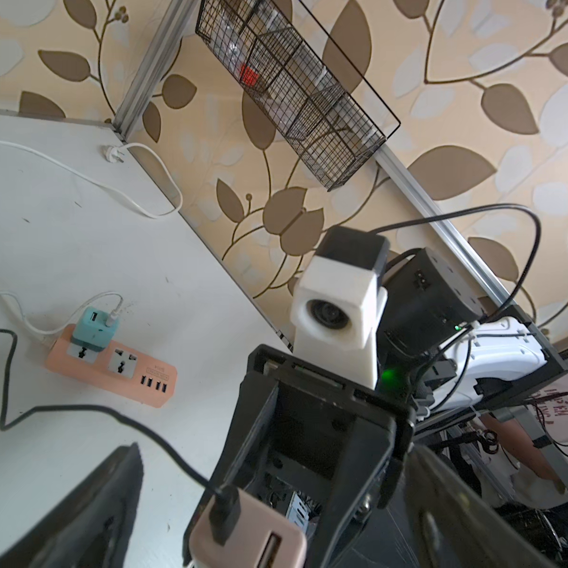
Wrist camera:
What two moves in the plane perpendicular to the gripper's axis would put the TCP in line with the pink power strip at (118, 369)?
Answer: The gripper should go 20.0 cm to the left and 19.2 cm down.
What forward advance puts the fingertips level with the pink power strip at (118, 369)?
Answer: 25.8 cm along the approach axis.
